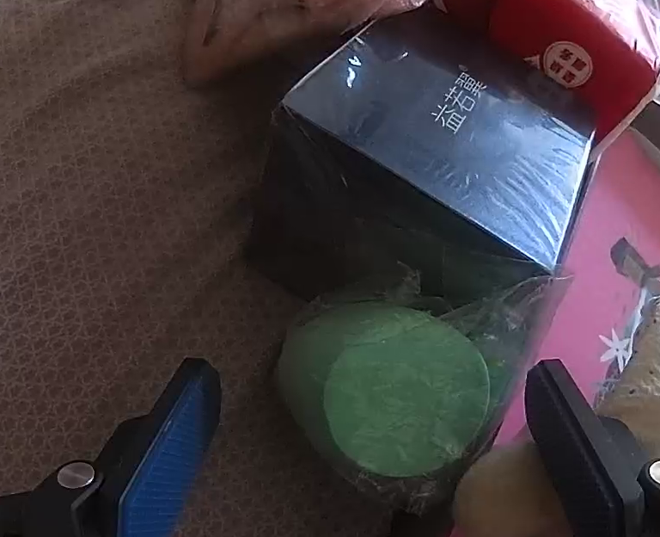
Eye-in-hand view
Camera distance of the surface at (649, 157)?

Close to 22.0cm.

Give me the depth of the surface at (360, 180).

Looks like 11.7cm.

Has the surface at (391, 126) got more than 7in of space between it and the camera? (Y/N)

N

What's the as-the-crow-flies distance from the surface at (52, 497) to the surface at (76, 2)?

The distance is about 18.4cm.

